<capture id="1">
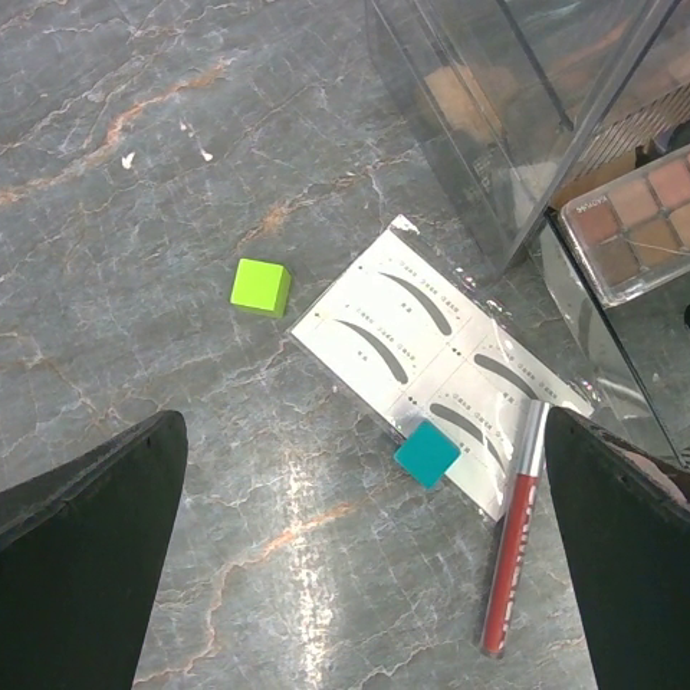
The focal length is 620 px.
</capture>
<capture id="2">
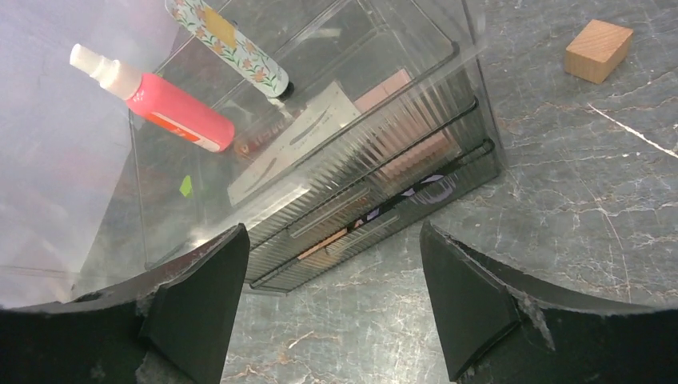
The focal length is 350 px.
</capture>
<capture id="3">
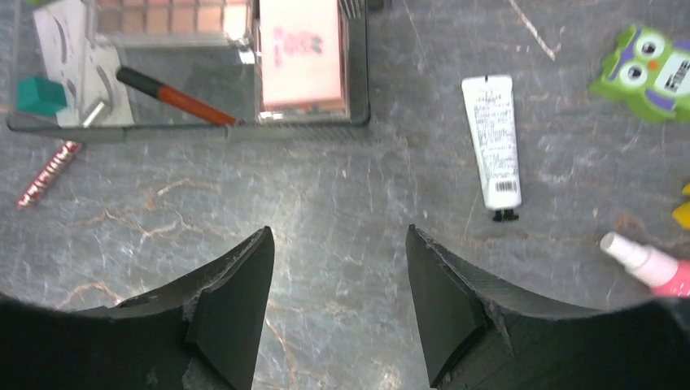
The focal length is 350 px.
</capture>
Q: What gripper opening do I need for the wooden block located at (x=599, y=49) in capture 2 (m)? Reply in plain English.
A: 0.040 metres
